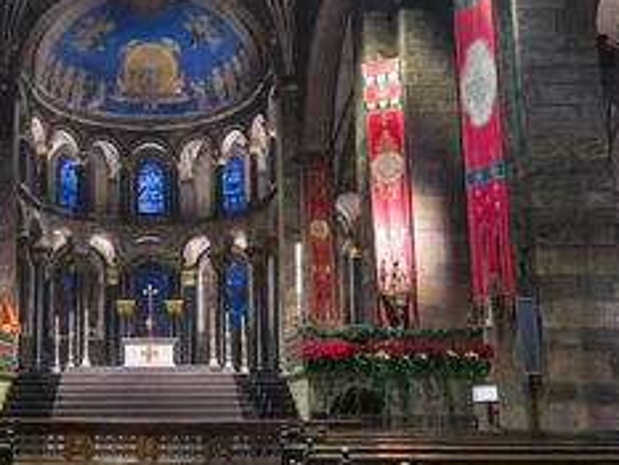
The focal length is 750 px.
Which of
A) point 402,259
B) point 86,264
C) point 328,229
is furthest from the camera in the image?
point 86,264

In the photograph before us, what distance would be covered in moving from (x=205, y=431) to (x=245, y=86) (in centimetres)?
2189

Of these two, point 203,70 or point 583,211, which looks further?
point 203,70

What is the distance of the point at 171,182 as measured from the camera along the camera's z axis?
31.7m

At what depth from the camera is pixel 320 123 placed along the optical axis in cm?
2269

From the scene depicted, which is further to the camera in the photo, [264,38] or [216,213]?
[216,213]

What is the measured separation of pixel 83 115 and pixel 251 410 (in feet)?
62.4

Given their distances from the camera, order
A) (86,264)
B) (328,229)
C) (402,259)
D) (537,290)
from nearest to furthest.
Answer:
(537,290), (402,259), (328,229), (86,264)

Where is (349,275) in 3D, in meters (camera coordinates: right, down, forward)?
(1.19, 1.51, 27.18)

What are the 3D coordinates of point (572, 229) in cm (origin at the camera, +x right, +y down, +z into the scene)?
(294, -1, 975)

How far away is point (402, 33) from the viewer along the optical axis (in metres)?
15.0

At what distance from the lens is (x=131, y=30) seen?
29717 millimetres

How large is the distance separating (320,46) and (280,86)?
6.83ft

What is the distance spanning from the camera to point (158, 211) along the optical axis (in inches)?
1241

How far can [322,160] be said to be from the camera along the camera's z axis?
2273 cm

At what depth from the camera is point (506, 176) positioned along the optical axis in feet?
33.6

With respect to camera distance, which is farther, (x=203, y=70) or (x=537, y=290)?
(x=203, y=70)

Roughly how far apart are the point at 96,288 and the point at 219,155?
748cm

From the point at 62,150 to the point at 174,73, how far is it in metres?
5.64

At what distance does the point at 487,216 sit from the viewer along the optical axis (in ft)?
34.7

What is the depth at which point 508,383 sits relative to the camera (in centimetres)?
1007

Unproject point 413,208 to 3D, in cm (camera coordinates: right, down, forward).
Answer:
(175, -41, 1458)

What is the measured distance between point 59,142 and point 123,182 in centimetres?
318
